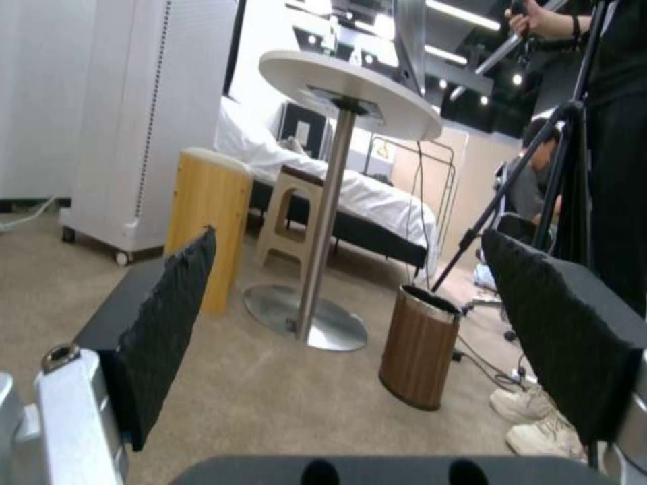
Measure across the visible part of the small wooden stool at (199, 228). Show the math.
Real size ~ 22.8 cm
Endpoints: (170, 224), (243, 236)
Size in the image = sqrt((243 - 170)**2 + (236 - 224)**2) = 74 px
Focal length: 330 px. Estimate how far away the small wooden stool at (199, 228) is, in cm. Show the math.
Depth = focal length * real size / size in the image = 330 * 22.8 / 74 = 101.7 cm
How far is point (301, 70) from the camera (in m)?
1.069
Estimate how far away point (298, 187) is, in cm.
182.9
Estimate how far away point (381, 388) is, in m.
0.988
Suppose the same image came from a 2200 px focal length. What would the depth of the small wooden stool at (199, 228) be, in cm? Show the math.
Depth = focal length * real size / size in the image = 2200 * 22.8 / 74 = 677.8 cm
